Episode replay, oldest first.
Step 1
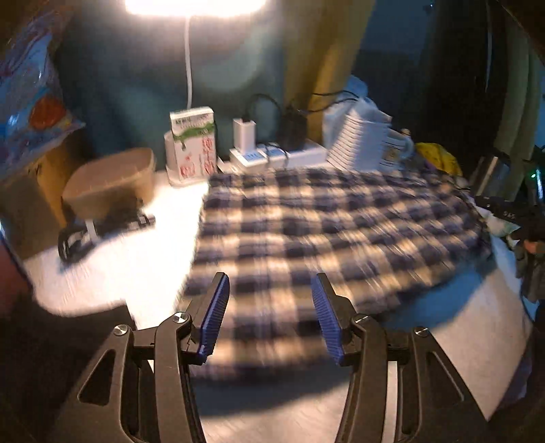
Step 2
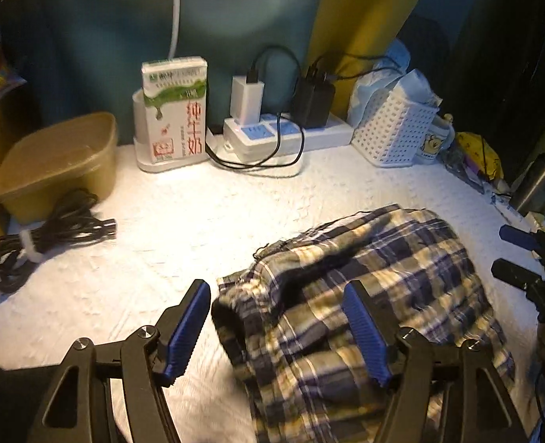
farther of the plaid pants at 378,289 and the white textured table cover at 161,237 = white textured table cover
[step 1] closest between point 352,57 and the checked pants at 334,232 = checked pants at 334,232
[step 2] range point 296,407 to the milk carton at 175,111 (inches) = 10.3
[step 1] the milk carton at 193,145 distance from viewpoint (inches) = 11.2
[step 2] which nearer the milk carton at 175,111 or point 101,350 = point 101,350
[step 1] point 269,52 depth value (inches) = 9.2
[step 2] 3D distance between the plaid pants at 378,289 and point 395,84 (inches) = 10.7
